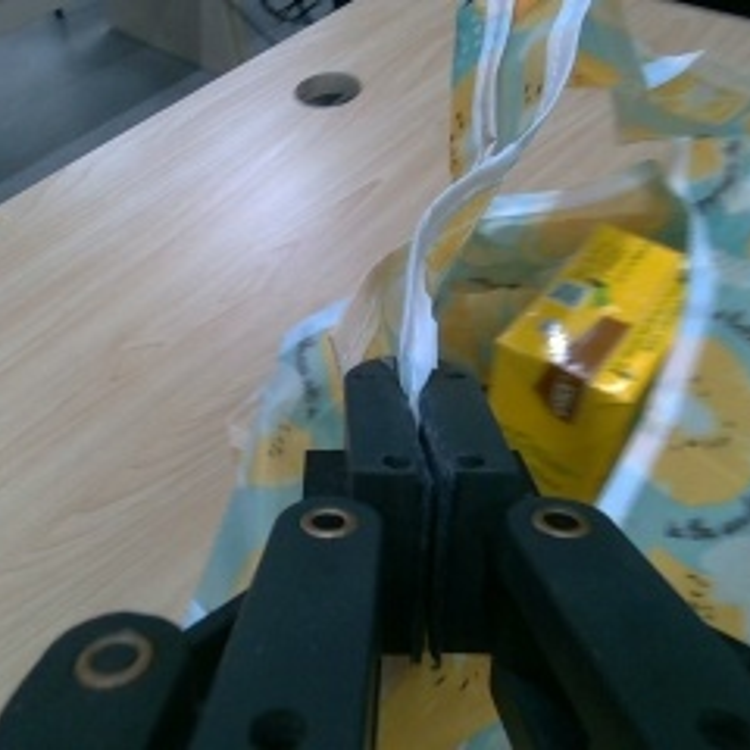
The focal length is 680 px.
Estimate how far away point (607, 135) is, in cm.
42.8
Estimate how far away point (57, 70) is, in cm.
177.8
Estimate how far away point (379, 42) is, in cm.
53.1
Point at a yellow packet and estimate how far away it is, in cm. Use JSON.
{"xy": [585, 345], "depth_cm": 18.9}
